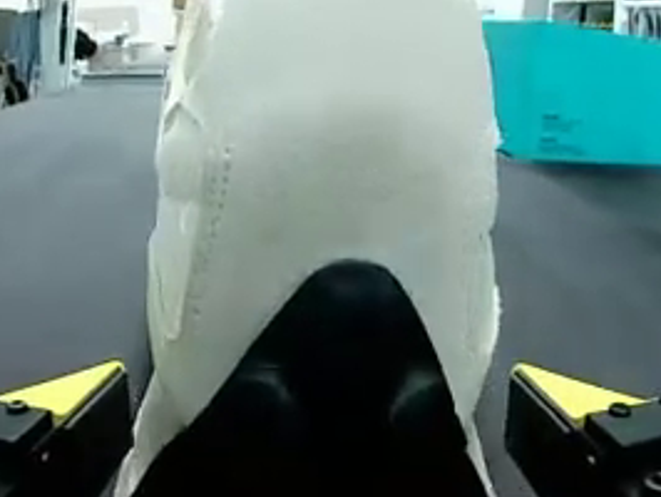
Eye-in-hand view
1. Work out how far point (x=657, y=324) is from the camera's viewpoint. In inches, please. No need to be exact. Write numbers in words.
eight inches
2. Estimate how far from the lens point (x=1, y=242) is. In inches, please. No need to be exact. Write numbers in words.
nine inches
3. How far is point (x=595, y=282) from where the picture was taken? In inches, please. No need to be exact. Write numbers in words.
nine inches
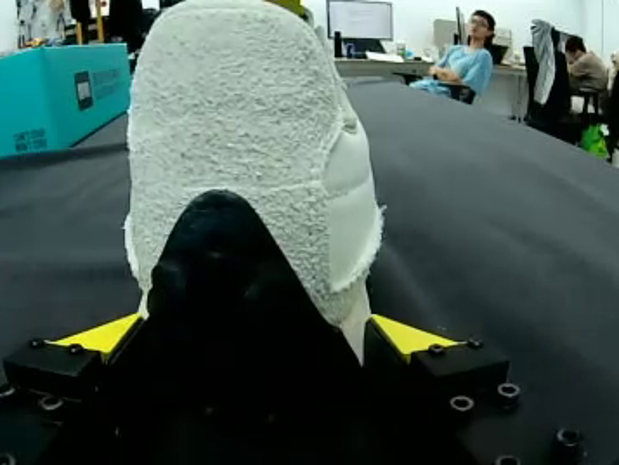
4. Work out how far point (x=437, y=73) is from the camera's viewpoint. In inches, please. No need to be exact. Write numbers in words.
eighty-six inches
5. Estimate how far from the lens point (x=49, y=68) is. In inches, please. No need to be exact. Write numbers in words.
thirteen inches
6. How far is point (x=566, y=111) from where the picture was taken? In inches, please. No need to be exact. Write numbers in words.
eighty-eight inches
